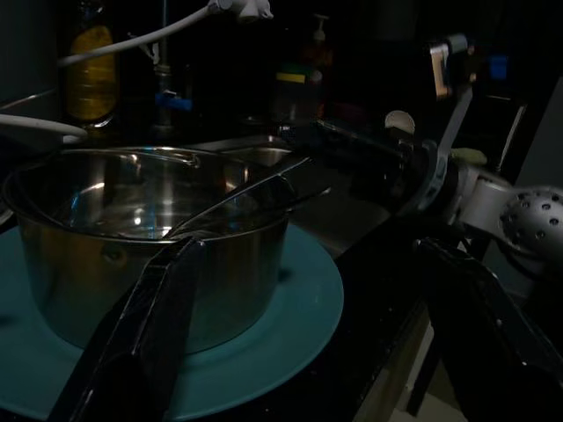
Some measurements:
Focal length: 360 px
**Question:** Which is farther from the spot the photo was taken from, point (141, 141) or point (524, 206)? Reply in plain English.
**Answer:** Point (141, 141) is further.

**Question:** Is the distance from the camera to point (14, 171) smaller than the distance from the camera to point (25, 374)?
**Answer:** No.

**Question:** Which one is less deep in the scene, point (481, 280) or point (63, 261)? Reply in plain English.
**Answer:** Point (481, 280), it seems.

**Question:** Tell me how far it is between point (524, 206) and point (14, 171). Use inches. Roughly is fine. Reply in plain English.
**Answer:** That's roughly 13 inches.

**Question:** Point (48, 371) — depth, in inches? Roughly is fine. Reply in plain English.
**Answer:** 6 inches, roughly.

